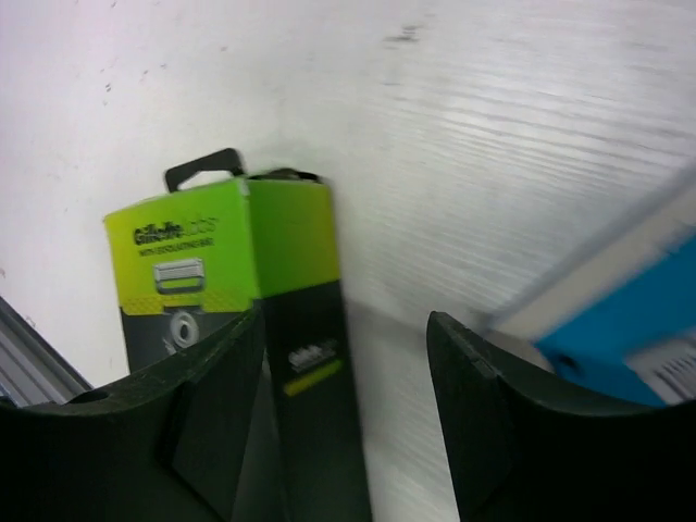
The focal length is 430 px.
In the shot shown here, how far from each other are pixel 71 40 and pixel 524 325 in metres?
0.354

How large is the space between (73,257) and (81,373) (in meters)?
0.098

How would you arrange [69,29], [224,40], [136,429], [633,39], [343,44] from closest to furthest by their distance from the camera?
[136,429], [633,39], [343,44], [224,40], [69,29]

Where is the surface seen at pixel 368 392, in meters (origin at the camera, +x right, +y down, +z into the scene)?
(0.010, 0.062, 0.201)

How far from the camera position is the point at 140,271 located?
0.197 m

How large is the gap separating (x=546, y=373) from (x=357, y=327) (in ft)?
0.388

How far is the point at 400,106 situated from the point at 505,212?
2.43 inches

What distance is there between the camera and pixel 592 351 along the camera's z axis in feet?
0.462

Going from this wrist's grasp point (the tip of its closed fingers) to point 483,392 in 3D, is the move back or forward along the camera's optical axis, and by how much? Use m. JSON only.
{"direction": "back", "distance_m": 0.064}

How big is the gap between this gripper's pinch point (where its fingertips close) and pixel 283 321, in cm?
2.8

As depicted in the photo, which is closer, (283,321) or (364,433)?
(283,321)

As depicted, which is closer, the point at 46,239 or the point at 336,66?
the point at 336,66

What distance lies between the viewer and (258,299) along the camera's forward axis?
0.521ft

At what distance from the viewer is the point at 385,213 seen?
186 mm

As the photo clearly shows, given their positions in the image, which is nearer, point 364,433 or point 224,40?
point 364,433

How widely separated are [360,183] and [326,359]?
79 millimetres

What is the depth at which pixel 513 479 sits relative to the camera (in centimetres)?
7.1

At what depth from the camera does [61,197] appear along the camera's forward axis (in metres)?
0.339

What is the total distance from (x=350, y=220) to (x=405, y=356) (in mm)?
65

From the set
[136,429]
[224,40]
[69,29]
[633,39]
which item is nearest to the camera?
[136,429]

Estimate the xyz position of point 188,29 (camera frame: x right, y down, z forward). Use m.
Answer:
(-0.089, -0.130, 0.240)

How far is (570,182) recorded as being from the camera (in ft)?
0.482

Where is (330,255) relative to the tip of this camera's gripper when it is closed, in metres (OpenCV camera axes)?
(-0.004, -0.021, 0.044)

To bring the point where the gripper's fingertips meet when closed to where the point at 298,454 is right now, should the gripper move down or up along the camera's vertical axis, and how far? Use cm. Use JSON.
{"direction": "down", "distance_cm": 5.8}

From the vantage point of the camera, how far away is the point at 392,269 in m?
0.188

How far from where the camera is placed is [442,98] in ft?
0.550

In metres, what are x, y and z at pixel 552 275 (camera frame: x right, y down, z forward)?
(0.074, 0.006, 0.153)
